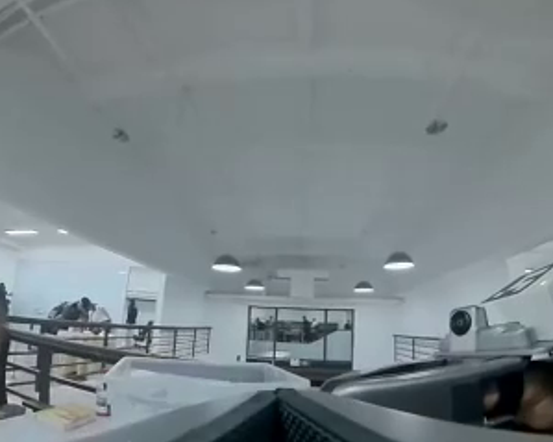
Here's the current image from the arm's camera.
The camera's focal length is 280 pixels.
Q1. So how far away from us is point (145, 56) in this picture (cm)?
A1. That's 246 centimeters.

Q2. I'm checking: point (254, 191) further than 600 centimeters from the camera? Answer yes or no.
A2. No.

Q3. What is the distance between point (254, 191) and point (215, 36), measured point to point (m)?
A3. They're about 2.87 meters apart.

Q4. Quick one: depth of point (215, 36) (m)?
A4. It's about 2.33 meters away.

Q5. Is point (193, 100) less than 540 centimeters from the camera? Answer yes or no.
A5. Yes.

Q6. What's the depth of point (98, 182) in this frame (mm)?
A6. It's 3500 millimeters away.

